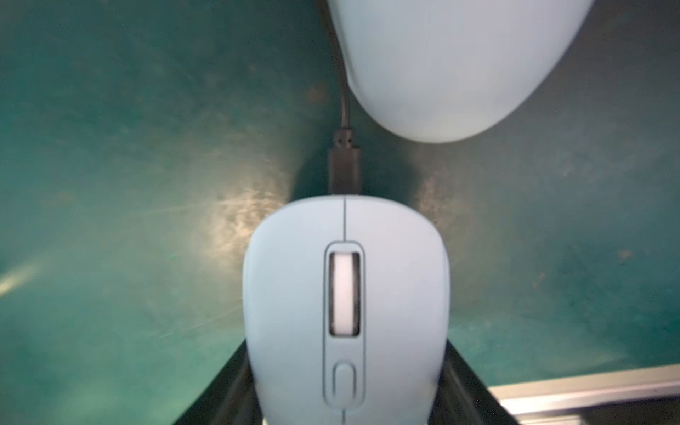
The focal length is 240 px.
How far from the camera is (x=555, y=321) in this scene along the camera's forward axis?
0.351 feet

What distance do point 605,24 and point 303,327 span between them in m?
0.122

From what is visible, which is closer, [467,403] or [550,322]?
[467,403]

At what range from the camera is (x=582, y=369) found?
116mm

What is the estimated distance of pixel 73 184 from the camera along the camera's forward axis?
0.089 m

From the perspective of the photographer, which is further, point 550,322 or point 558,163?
point 550,322

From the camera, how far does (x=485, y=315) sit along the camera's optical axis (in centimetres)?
10.6

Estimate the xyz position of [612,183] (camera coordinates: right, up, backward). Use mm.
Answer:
(99, 5, -86)

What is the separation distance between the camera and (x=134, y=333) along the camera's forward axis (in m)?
0.113

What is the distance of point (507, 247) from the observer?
0.313 feet

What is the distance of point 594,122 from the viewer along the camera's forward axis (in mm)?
80

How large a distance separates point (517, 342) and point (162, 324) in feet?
0.543

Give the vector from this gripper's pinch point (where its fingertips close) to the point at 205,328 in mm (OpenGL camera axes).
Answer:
(-68, -5, -17)

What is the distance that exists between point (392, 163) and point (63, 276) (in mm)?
146

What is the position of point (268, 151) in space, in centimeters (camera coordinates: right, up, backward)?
(-2.5, 1.6, -8.5)

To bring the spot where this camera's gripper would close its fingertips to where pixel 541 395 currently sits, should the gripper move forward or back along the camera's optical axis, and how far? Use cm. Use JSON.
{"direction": "forward", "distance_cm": 2.8}

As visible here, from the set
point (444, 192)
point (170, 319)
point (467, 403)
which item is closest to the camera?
point (467, 403)

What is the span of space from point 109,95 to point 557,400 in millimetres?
233

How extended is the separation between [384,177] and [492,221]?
0.149 ft

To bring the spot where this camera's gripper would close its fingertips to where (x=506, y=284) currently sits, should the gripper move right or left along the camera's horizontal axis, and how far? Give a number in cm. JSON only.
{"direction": "right", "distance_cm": 6.6}

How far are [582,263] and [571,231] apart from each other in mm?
16

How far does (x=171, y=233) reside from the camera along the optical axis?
9.6 centimetres

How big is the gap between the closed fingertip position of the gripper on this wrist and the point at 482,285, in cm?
5.9

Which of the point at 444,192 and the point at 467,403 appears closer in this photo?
the point at 467,403

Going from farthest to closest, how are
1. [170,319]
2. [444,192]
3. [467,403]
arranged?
[170,319], [444,192], [467,403]

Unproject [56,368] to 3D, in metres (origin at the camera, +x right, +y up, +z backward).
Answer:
(-0.144, -0.080, -0.121)

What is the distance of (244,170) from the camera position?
8.7cm
